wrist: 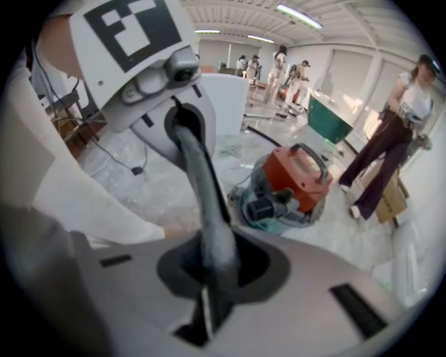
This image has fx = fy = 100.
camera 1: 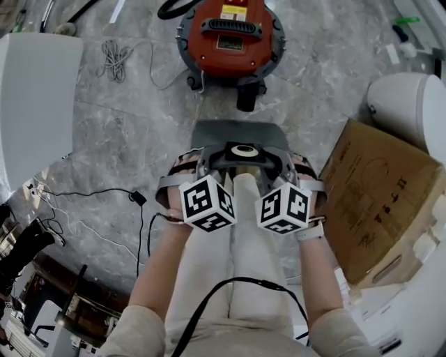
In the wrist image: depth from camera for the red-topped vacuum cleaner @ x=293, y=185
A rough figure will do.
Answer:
It's 0.22 m away.
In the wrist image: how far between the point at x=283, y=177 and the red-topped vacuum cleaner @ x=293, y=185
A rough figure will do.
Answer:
0.03 m or so.
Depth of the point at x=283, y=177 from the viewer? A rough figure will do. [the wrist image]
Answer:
About 0.24 m from the camera.
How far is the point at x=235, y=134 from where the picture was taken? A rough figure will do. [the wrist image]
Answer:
The point at x=235, y=134 sits about 1.15 m away.
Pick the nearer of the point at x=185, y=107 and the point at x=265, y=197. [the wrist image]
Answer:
The point at x=185, y=107, by the look of it.
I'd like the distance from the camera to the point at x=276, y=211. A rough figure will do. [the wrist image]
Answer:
I'd say 0.22 m.
